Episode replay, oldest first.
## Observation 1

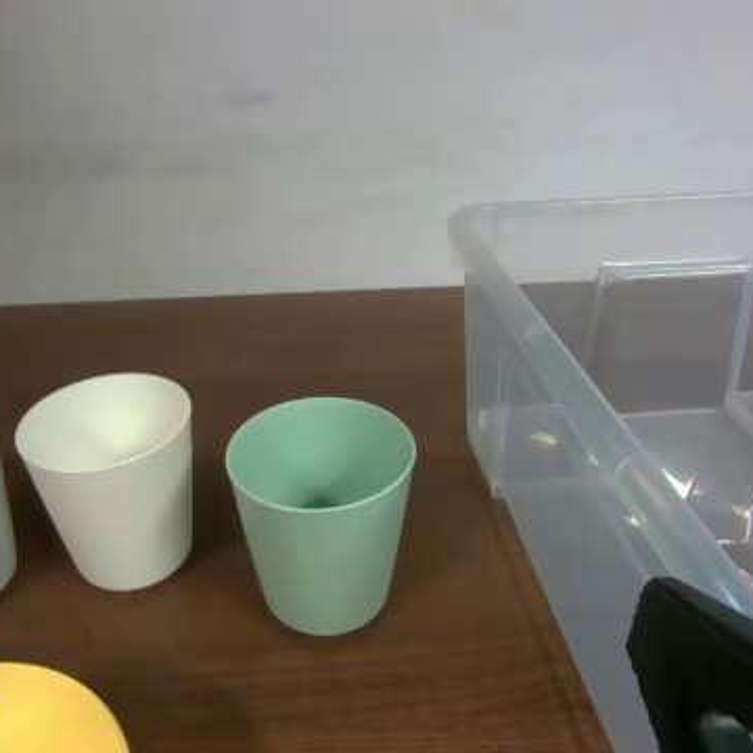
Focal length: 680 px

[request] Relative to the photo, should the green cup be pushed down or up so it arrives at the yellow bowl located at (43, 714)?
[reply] down
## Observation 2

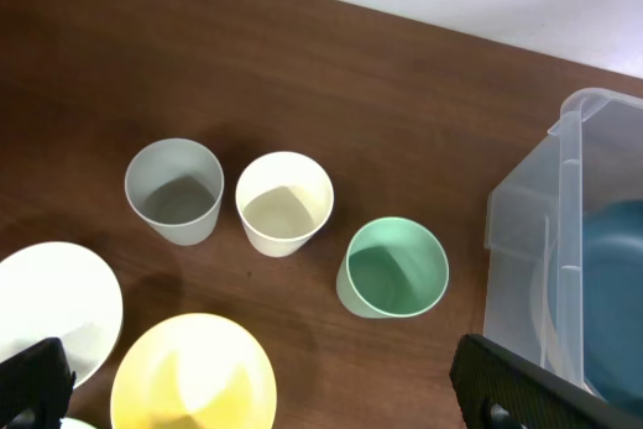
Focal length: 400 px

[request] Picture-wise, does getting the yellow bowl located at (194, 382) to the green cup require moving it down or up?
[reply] up
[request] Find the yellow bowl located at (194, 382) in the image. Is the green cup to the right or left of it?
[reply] right
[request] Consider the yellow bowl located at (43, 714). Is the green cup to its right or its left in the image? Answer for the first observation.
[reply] right
